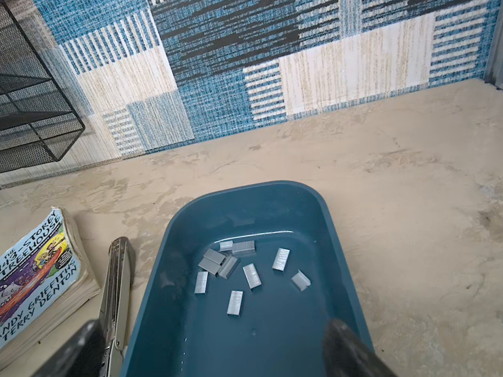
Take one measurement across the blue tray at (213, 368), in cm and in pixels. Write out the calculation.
Physical size: about 16.5 cm
Edges: (141, 304), (359, 304)
Apparent size = 359 - 141 = 218 px
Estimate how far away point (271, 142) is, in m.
0.495
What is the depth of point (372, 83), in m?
0.517
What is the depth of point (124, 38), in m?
0.535
